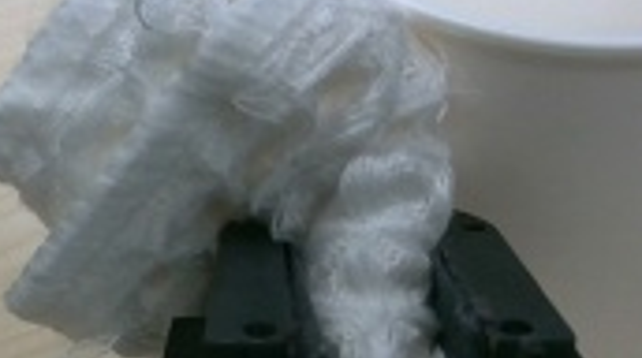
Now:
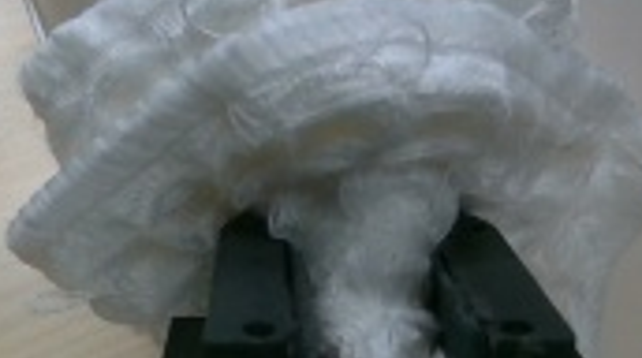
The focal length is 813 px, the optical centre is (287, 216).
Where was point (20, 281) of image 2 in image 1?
hidden
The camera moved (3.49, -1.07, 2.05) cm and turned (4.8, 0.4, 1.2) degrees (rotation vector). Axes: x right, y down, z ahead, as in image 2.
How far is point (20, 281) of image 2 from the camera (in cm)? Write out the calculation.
Match in image 1: hidden, so can't triangulate
Depth by eye ≈ 27.4 cm
